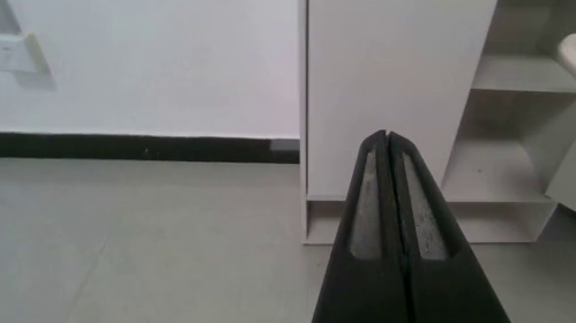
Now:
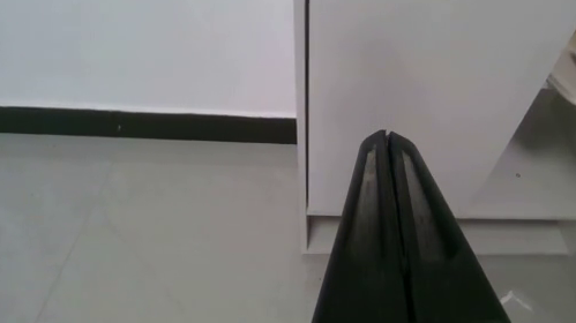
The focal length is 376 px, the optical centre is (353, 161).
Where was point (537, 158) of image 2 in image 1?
[493, 157]
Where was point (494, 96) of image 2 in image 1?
[442, 89]
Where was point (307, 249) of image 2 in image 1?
[307, 239]
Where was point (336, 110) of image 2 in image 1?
[331, 102]
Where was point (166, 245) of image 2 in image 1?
[189, 240]
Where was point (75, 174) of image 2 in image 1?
[110, 189]
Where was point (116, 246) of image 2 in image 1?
[146, 242]
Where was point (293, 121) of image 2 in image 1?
[294, 141]
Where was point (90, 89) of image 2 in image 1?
[128, 118]
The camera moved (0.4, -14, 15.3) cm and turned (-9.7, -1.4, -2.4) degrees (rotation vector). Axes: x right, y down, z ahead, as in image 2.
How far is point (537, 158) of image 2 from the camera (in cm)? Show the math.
In image 1: (493, 157)
Lens distortion: small
Corrected for the turn = (493, 157) rotated by (9.7, 1.4, 2.4) degrees = (507, 99)
Disparity in y = 99 - 158 = -59 px
Pixels from centre = 99 - 161 = -62 px
Depth = (focal length · move down - pixels from centre · move ahead) / disparity = (376 · (-14) - (-62) · 15.3) / (-59) = (-5264 - (-948.6)) / (-59) = -4315.4 / (-59) = 73.1 cm
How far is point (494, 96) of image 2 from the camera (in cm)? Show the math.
In image 1: (442, 89)
Lens distortion: small
Corrected for the turn = (442, 89) rotated by (9.7, 1.4, 2.4) degrees = (461, 24)
Disparity in y = 24 - 96 = -72 px
Pixels from centre = 24 - 161 = -137 px
Depth = (focal length · move down - pixels from centre · move ahead) / disparity = (376 · (-14) - (-137) · 15.3) / (-72) = (-5264 - (-2096.1)) / (-72) = -3167.9 / (-72) = 44.0 cm
